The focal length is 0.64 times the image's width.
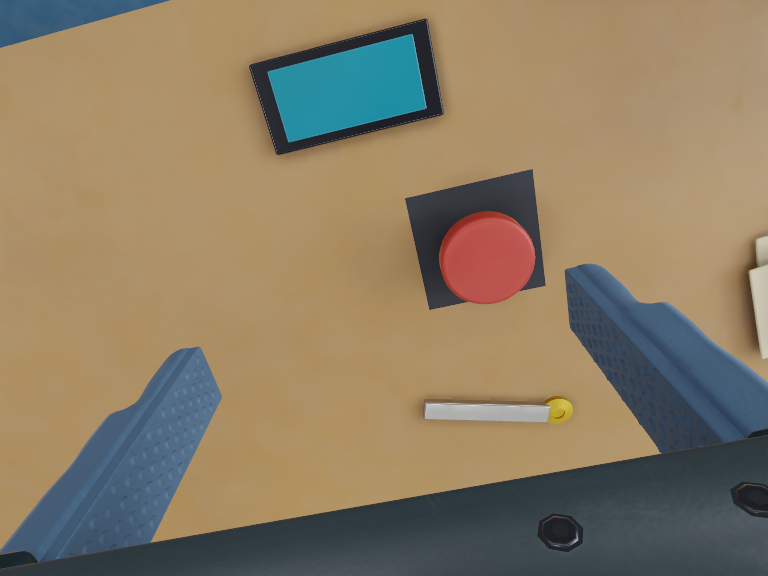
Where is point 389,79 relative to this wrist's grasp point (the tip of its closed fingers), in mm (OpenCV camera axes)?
(4, -175, 230)

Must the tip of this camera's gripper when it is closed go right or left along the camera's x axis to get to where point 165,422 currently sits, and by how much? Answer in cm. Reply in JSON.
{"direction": "left", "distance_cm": 5.5}

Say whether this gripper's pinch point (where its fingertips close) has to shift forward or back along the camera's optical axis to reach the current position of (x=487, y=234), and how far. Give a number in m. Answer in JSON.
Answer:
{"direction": "forward", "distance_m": 0.237}

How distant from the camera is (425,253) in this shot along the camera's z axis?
0.448m

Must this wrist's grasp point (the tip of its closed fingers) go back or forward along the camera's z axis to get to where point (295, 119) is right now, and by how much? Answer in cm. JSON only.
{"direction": "forward", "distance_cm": 24.2}

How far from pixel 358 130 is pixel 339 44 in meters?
0.063

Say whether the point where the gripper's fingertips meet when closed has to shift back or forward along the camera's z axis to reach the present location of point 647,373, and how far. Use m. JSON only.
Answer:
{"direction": "back", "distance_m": 0.055}

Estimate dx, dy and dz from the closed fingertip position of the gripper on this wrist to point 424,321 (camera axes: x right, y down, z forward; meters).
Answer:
(0.039, 0.017, 0.323)

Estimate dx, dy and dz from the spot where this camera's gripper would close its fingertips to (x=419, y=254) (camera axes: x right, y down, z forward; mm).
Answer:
(32, -45, 296)

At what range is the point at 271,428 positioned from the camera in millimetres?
526

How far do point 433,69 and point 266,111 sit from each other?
0.134m

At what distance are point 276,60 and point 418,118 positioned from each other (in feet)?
0.384

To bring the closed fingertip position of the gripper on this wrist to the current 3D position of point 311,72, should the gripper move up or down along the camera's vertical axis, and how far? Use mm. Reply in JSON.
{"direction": "up", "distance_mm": 180}

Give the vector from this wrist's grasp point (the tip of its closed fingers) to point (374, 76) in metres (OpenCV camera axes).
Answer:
(-0.007, -0.177, 0.229)

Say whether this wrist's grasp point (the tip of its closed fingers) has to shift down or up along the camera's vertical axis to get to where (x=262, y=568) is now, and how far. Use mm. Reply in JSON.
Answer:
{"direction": "down", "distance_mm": 18}

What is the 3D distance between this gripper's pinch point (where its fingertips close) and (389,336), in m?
0.331

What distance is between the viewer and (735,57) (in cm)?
38.4

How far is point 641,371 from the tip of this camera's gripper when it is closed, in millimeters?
73

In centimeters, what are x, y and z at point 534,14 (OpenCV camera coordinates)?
(11.3, -20.5, 37.2)

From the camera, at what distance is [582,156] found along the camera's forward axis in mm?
414
